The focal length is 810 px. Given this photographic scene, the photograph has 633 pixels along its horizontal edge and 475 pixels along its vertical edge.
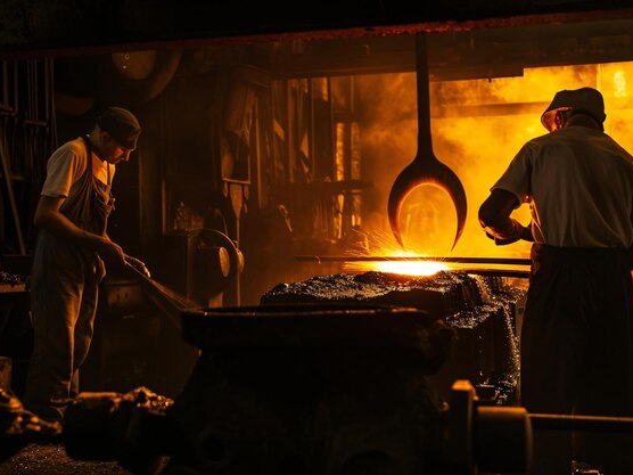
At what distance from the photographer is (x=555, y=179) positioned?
3.75 m

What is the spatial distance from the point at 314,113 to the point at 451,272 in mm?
8429

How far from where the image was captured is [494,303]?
226 inches

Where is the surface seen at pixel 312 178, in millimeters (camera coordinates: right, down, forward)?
(-64, -951, 13079)

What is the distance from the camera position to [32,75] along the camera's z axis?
737cm

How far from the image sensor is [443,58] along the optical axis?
32.5 feet

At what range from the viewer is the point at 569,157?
3741 millimetres

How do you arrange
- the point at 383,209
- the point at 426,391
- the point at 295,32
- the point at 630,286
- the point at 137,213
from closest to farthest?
the point at 426,391 → the point at 295,32 → the point at 630,286 → the point at 137,213 → the point at 383,209

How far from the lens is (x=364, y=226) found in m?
15.7

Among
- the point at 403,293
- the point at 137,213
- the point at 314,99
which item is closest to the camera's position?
the point at 403,293

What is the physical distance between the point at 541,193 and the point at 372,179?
1292cm

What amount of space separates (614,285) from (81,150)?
3.23 meters

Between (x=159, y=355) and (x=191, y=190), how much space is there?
74.3 inches

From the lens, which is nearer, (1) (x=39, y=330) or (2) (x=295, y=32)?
(2) (x=295, y=32)

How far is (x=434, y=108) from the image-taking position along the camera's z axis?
51.5 ft

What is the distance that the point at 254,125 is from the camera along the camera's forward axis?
10.3 metres

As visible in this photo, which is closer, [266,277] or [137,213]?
[137,213]

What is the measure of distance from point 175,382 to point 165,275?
1.02 metres

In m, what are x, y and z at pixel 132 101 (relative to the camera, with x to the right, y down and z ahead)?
(-1.79, -1.32, 7.89)

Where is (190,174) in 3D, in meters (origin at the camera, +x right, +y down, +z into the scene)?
(-1.34, -0.67, 8.64)

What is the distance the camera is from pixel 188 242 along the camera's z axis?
778 cm

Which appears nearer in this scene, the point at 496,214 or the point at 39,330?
the point at 496,214

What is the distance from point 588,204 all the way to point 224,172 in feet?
18.6
